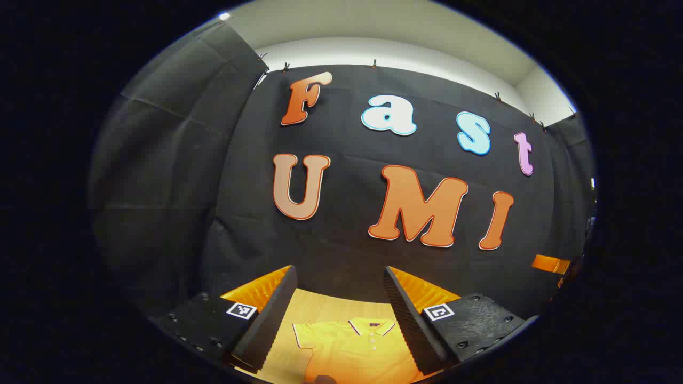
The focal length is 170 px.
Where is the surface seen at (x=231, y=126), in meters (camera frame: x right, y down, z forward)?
(-0.603, -0.431, 0.713)

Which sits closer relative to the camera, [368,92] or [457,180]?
[457,180]

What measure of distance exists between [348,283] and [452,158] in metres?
0.738

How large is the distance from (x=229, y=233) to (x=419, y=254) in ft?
2.871

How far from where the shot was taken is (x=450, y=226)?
54.5 cm

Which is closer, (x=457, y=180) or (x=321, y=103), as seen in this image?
(x=457, y=180)

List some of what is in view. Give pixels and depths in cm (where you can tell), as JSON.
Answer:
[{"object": "light wooden table", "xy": [325, 306], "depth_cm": 59.6}, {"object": "yellow polo shirt", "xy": [349, 349]}]

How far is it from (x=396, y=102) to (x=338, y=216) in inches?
24.60

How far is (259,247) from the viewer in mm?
717

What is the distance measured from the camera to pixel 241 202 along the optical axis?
71.9cm

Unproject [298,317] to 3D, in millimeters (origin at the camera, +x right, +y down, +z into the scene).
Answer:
(-167, 526, 479)

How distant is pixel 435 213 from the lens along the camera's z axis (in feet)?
1.873

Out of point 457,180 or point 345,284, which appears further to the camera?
point 345,284

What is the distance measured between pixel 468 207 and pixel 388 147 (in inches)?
16.61

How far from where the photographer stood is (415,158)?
0.601 metres

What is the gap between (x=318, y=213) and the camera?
2.271 ft

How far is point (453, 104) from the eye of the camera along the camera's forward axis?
53.4 centimetres

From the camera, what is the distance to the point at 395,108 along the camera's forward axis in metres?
0.629
